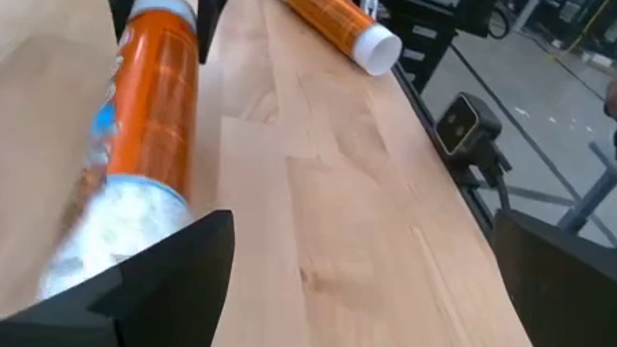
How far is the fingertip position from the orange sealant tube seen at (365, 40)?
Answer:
385 mm.
